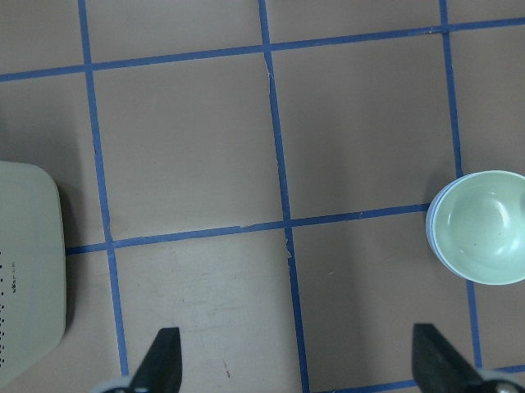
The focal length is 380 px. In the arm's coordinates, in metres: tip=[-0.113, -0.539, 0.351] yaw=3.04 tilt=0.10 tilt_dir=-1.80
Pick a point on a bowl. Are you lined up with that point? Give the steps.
Bowl: pixel (477, 214)
Going straight down, the gripper lands at: (270, 238)
Offset right in the picture ≈ 0.279 m
Offset up in the picture ≈ 0.030 m
Picture right, in the arm's axes = (cos(yaw), sin(yaw)) = (cos(3.04), sin(3.04)) = (-0.995, 0.101)
Picture up, in the arm's axes = (-sin(yaw), cos(yaw)) = (-0.101, -0.995)
Move = offset right × picture right + offset up × picture up = 0.279 × (-0.995, 0.101) + 0.030 × (-0.101, -0.995) = (-0.281, -0.002) m
Goal = tip + move = (-0.113, -0.539) + (-0.281, -0.002) = (-0.394, -0.541) m
Distance to move = √((-0.281)² + (-0.002)²) = 0.281 m
Lined up (within 0.02 m)? 0.281 ≥ 0.02, so no
